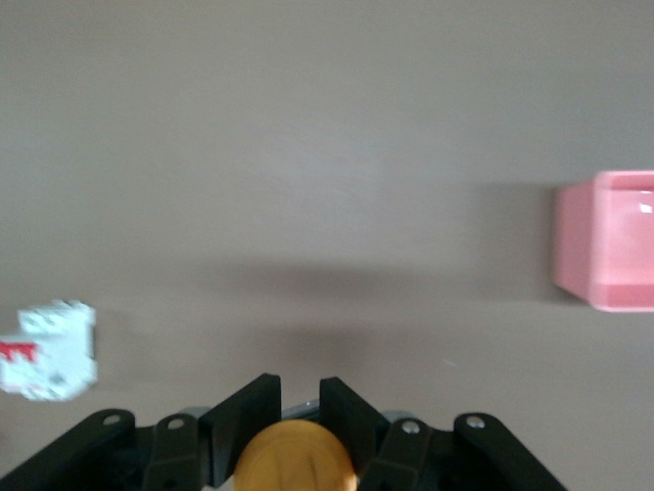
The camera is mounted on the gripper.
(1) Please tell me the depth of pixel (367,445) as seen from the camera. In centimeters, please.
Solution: 10.6
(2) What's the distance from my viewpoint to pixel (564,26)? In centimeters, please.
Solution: 36.0
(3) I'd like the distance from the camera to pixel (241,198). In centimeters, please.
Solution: 37.4
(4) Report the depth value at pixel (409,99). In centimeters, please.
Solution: 36.6
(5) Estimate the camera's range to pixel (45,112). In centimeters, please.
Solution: 37.0
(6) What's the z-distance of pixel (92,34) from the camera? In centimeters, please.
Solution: 36.5
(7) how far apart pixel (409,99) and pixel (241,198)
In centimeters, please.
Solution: 18.2
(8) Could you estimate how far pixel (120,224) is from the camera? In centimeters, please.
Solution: 37.7
